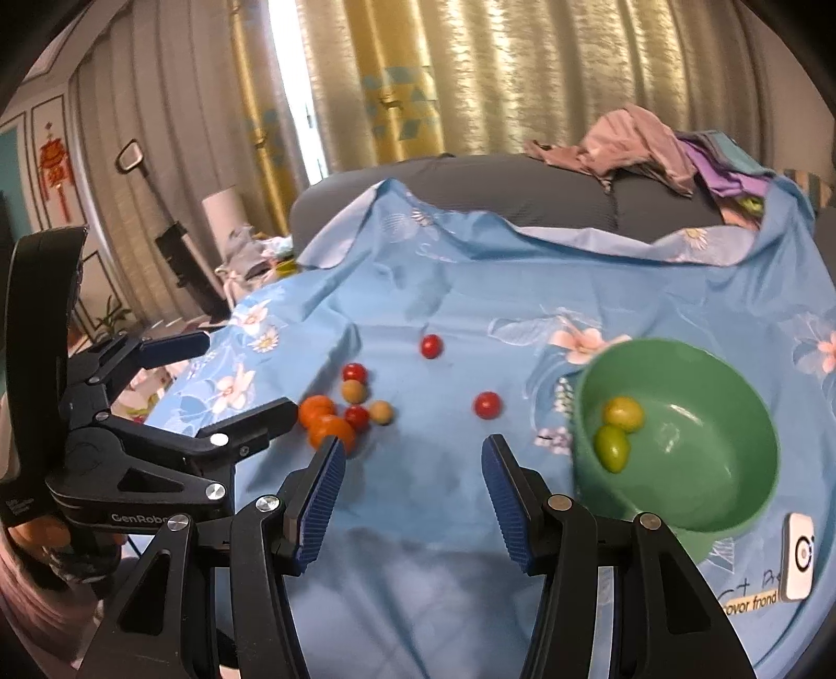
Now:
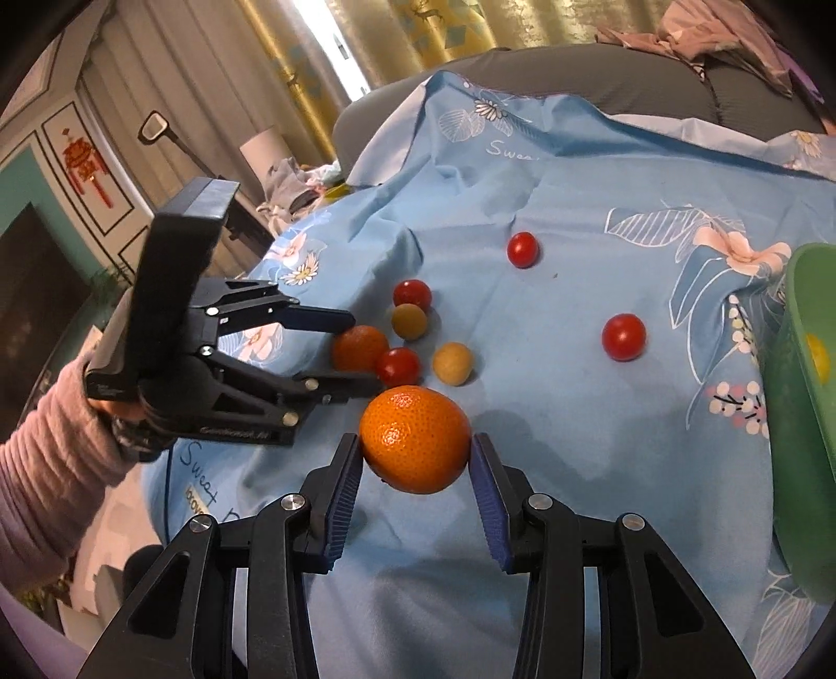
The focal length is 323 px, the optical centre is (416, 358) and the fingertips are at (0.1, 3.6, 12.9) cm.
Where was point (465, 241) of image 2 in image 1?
[392, 336]
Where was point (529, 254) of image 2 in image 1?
[434, 350]
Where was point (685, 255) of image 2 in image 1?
[541, 351]
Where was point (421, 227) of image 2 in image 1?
[361, 323]
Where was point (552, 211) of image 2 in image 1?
[454, 318]
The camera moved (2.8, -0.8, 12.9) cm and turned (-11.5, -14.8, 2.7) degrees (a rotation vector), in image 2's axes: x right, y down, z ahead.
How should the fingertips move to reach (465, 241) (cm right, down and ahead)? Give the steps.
Match in image 1: (392, 336)
Lens distortion: too large to triangulate
Depth ~ 28.2 cm
Right of the camera ~ 4.6 cm
Down from the camera ~ -10.9 cm
From the fingertips = (right, down, depth) - fingertips = (4.6, -10.9, 28.2) - (0.1, 3.6, 12.9) = (4.5, -14.5, 15.3) cm
Between the fingers? no
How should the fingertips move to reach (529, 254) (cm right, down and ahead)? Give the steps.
Match in image 1: (434, 350)
Lens distortion: too large to triangulate
Depth ~ 24.0 cm
Right of the camera ~ 9.2 cm
Down from the camera ~ -8.4 cm
From the fingertips = (right, down, depth) - fingertips = (9.2, -8.4, 24.0) - (0.1, 3.6, 12.9) = (9.1, -12.0, 11.1) cm
Between the fingers? no
